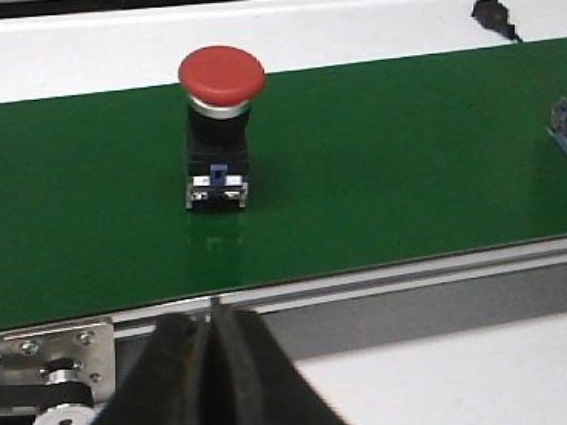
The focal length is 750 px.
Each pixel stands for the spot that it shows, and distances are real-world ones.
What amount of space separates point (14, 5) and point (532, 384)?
1.476 ft

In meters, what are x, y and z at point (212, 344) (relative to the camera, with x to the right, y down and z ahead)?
(-0.011, 0.020, 0.116)

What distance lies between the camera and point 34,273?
1.082 ft

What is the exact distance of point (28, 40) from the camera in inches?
21.71

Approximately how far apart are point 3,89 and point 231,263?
262 millimetres

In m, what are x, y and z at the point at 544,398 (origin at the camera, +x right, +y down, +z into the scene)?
(0.131, 0.094, 0.403)

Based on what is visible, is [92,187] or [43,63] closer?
[92,187]

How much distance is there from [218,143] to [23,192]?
10.5cm

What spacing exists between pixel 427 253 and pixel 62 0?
0.373 m

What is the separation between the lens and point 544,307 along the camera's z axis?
43.0 cm

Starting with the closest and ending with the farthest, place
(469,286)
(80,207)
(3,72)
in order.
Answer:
(80,207), (469,286), (3,72)

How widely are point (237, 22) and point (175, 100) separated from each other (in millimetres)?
199

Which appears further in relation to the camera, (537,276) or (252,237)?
(537,276)

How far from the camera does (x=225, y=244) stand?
0.354 metres

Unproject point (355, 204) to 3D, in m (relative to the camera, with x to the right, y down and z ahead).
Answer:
(0.036, -0.004, 0.381)

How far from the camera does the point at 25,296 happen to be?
321 millimetres

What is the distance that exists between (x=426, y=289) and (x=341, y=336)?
0.050m

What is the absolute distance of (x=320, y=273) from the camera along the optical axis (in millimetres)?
350

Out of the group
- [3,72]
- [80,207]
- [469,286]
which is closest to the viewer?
[80,207]

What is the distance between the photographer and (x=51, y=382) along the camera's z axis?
1.060 feet

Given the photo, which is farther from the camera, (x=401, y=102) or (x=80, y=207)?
(x=401, y=102)

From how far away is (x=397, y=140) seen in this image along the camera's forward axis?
416mm

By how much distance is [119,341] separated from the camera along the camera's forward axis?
0.340 metres
